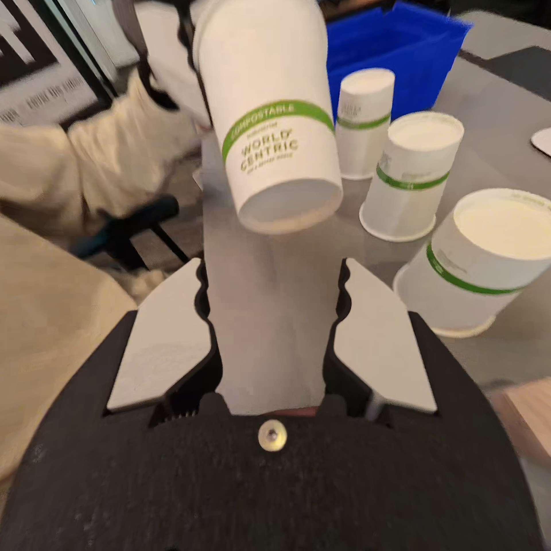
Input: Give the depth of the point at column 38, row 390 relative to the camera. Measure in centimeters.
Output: 25.9 centimeters
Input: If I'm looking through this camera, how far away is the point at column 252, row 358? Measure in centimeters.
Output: 24.3 centimeters
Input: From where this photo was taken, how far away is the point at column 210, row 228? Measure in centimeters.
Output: 36.1 centimeters
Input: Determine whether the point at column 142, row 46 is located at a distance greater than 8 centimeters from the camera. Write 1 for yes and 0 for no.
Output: 1
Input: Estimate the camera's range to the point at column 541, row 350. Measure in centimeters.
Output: 20.1 centimeters
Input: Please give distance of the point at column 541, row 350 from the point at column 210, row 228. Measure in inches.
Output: 15.5 inches
